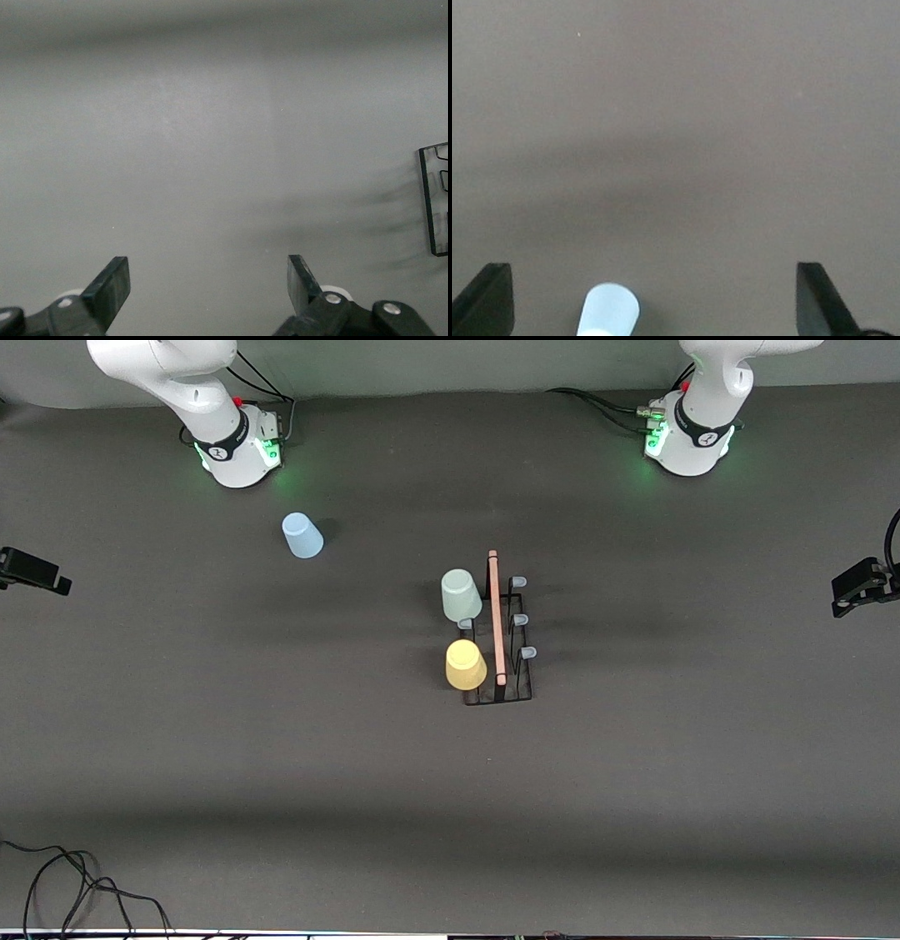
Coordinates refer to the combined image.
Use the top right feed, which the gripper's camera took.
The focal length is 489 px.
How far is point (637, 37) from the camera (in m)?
0.573
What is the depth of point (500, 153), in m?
0.627
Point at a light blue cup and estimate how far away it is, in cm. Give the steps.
Pixel: (604, 326)
Opposite edges: (580, 318), (630, 335)
Size in pixels = √((630 - 580)² + (335 - 318)²) = 53 px
Physical size ≈ 6.7 cm
Distance = focal length × physical size / size in pixels = 489 × 6.7 / 53 = 61.8 cm
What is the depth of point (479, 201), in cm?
64.7
